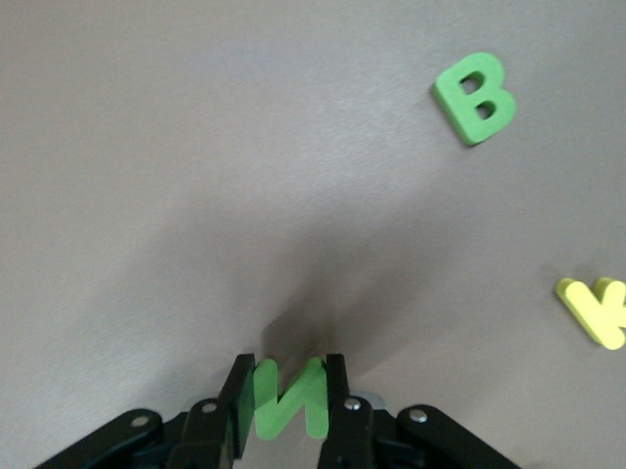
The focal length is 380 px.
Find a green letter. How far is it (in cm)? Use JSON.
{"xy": [481, 67], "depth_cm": 14.4}
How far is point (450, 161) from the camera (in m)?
0.155
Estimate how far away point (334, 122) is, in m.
0.155
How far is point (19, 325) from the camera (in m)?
0.168
